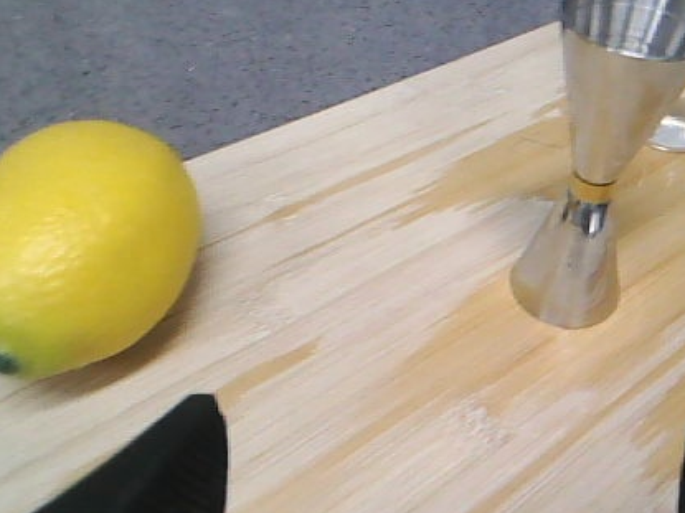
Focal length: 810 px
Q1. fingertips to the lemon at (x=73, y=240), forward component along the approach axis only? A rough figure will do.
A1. about 11 centimetres

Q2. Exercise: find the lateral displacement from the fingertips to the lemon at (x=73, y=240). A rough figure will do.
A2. left by 10 centimetres

